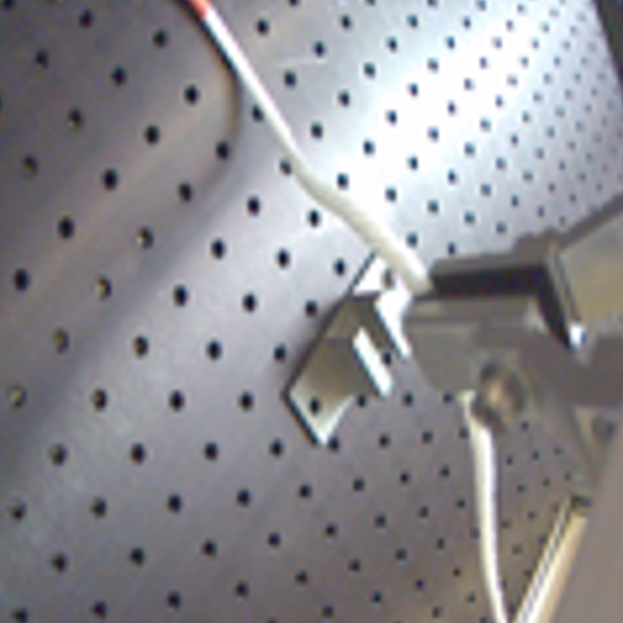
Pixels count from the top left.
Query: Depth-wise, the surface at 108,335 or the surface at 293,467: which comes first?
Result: surface at 108,335
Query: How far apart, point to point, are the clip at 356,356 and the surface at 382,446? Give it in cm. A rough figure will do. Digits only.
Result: 7
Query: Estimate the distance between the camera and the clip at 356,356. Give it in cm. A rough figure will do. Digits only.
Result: 27
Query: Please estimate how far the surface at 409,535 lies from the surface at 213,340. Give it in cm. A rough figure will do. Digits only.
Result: 15
